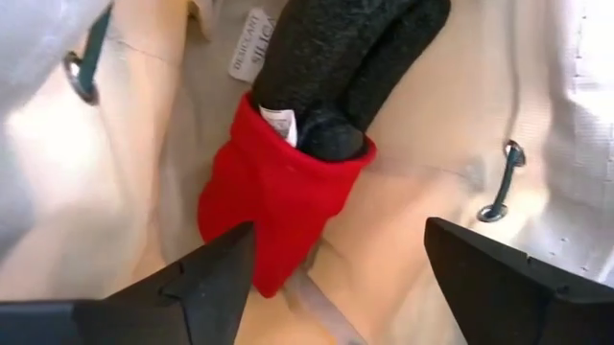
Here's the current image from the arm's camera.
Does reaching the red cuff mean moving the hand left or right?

That's left.

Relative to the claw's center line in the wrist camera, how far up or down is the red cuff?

Moving 1.0 centimeters up aligns it.

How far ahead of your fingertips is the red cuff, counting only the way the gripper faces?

It's 1.4 centimeters.

